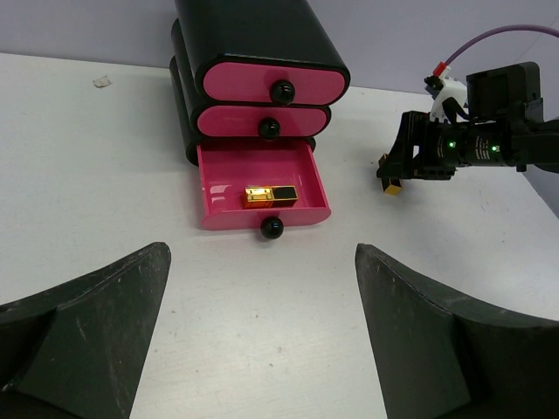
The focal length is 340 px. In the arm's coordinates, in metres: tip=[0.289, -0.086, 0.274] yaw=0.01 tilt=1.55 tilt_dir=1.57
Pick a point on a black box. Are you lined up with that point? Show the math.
Black box: pixel (244, 35)
Where the gripper would land, going straight down: (193, 379)
Error right in the image ≈ -0.011 m (measured parallel to the ground, though from here the point appears right of the landing spot)
Error up in the image ≈ 0.314 m
Image right, in the arm's axes = (cos(yaw), sin(yaw)) = (cos(0.01), sin(0.01)) = (1.000, 0.010)
Image up, in the arm's axes = (-sin(yaw), cos(yaw)) = (-0.010, 1.000)
Move = error right × image right + error up × image up = -0.011 × (1.000, 0.010) + 0.314 × (-0.010, 1.000) = (-0.014, 0.314) m
New position = tip + move = (0.289, -0.086) + (-0.014, 0.314) = (0.275, 0.228) m
Distance to move = √((-0.014)² + 0.314²) = 0.314 m
Lined up (within 0.02 m)? 0.314 ≥ 0.02, so no
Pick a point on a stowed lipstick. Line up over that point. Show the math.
Stowed lipstick: pixel (269, 195)
Where the gripper would land, going straight down: (193, 379)
Error right in the image ≈ 0.064 m
Error up in the image ≈ 0.225 m
Image right, in the arm's axes = (cos(yaw), sin(yaw)) = (cos(0.01), sin(0.01)) = (1.000, 0.010)
Image up, in the arm's axes = (-sin(yaw), cos(yaw)) = (-0.010, 1.000)
Move = error right × image right + error up × image up = 0.064 × (1.000, 0.010) + 0.225 × (-0.010, 1.000) = (0.062, 0.226) m
New position = tip + move = (0.289, -0.086) + (0.062, 0.226) = (0.351, 0.140) m
Distance to move = √(0.062² + 0.226²) = 0.234 m
Lined up to begin with (within 0.02 m)? 0.234 ≥ 0.02, so no
